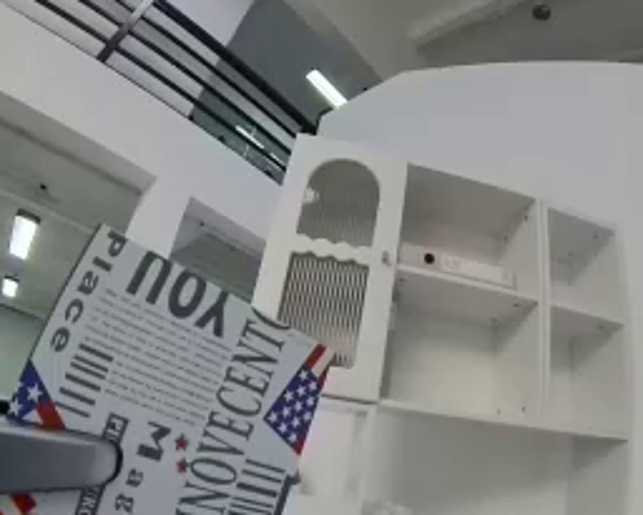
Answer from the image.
Q: From this vantage point, how far off is pixel [172, 513]?
A: Close to 171mm.
Q: What distance is pixel [162, 287] from the camera at?
A: 206mm from the camera.
Q: Tell me the distance from the camera to pixel [179, 89].
A: 2604mm or so.
Q: How far back from the lens is pixel [322, 13]?
A: Around 3455mm.
Q: What's the depth to pixel [483, 219]?
A: 1131mm or so.
Q: What distance separates pixel [179, 89] from pixel [528, 508]?
A: Around 3049mm, point to point.
Q: Give the depth of pixel [528, 508] relative to the camera.
A: I'd estimate 872mm.
Q: At what distance from the camera does pixel [79, 448] appear?
A: Somewhere near 142mm.
